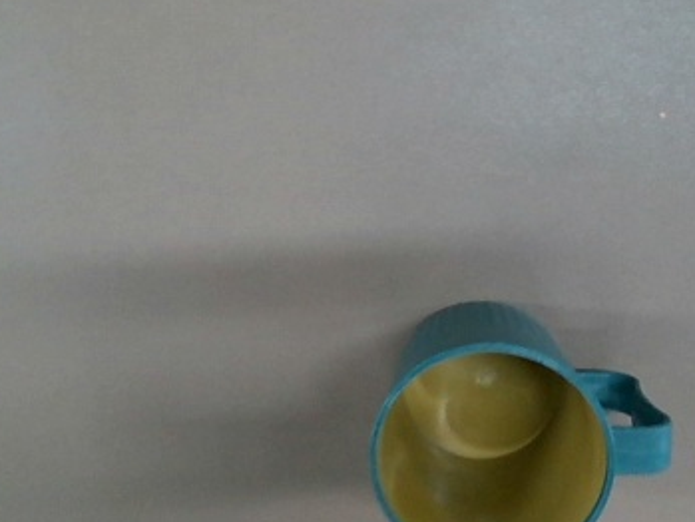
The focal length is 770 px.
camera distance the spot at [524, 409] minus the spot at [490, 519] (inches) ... 1.8
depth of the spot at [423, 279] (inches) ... 13.5
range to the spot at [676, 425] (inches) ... 13.1
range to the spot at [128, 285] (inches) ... 14.3
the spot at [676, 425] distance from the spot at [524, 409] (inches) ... 2.7
